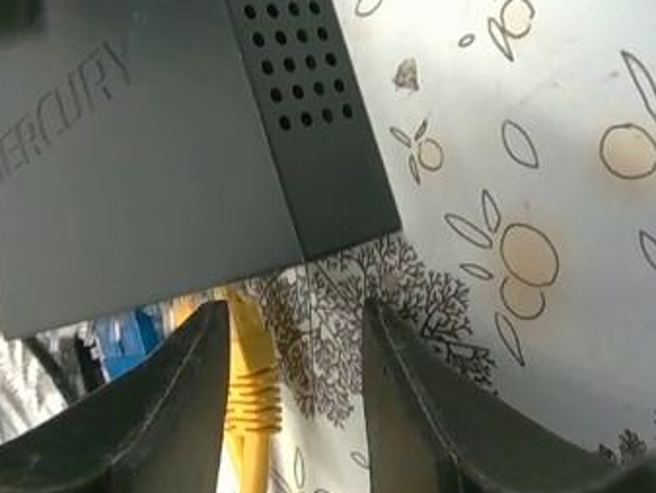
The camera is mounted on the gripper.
Q: Can you tell how far the point at 45,232 is from the camera? Tell me briefly.
A: About 0.199 m.
Q: From the camera's point of view, which is nearer: the point at 67,43 or the point at 614,162? Tell me briefly.
A: The point at 614,162, I think.
Q: I want to know how far the point at 45,232 is from the point at 625,209. Tell me briefly.
A: I get 0.147 m.
Q: At what distance from the camera does the point at 74,176 appear? Tell me briefly.
A: I'd estimate 0.179 m.
Q: Could you figure out which of the point at 466,347 and the point at 625,209 is farther away? Tell me briefly.
A: The point at 466,347 is further away.
Q: Please tell me the depth of the point at 473,279 as seen from the camera. Tell me briefly.
A: Its depth is about 0.134 m.
